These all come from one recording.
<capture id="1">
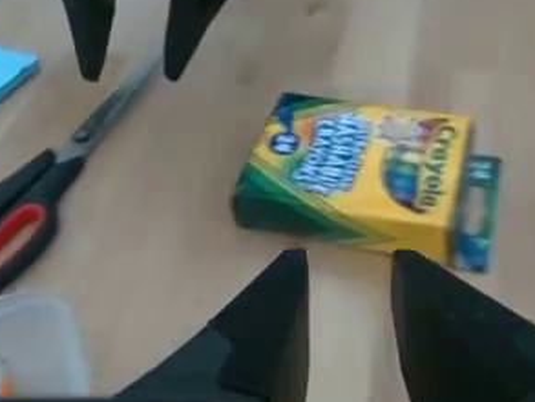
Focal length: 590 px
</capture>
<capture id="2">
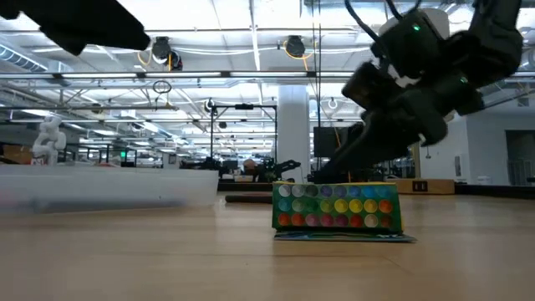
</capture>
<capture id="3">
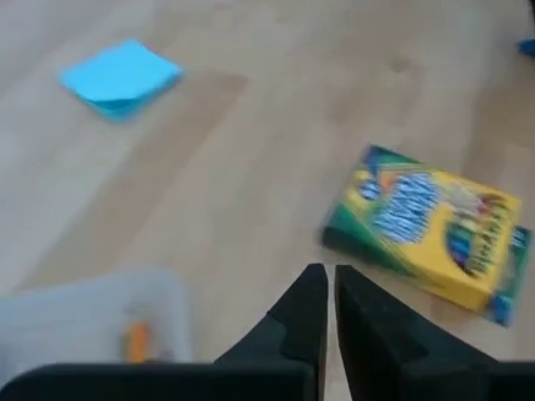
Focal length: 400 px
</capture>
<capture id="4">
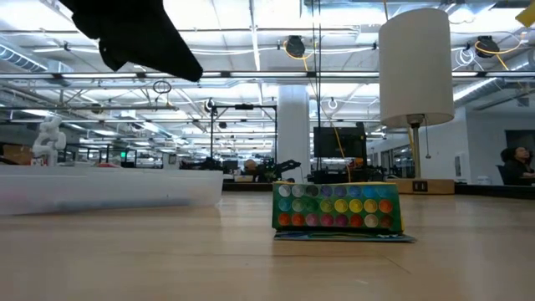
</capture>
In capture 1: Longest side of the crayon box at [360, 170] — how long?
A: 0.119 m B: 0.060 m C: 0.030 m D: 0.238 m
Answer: A: 0.119 m
